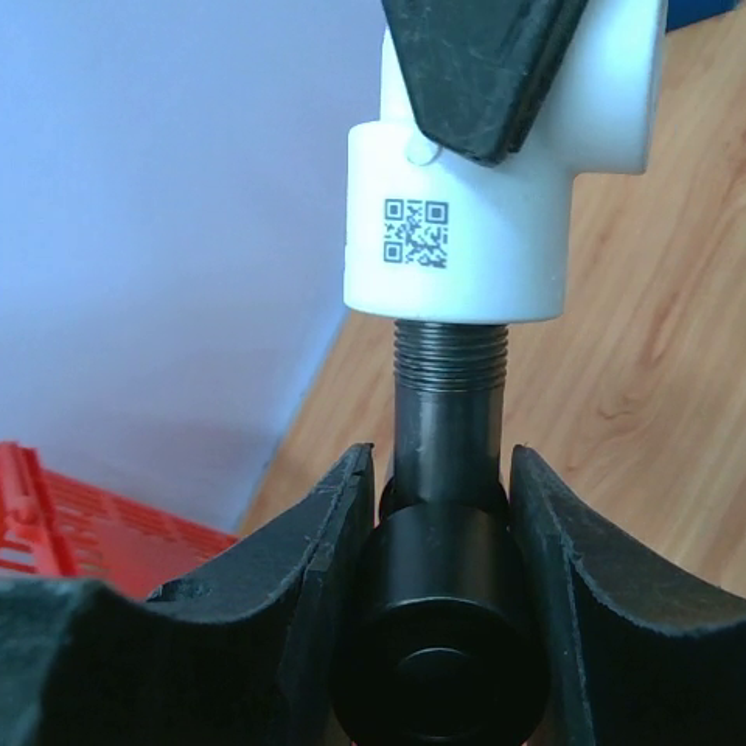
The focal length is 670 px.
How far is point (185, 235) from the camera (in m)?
0.594
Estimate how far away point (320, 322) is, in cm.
69.7
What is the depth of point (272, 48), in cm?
58.4
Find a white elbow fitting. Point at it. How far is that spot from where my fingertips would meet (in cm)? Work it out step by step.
Where the fingertips would meet: pixel (443, 458), depth ≈ 14.9 cm
White elbow fitting: pixel (459, 224), depth ≈ 9.8 cm
Forward = object depth − fingertip depth = 9.8 − 14.9 = -5.1 cm
Right of the fingertips ≈ 0.3 cm
Down from the fingertips ≈ -4.0 cm
Straight-line distance = √(forward² + right² + down²) = √((-5.1)² + 0.3² + (-4.0)²) = 6.5 cm
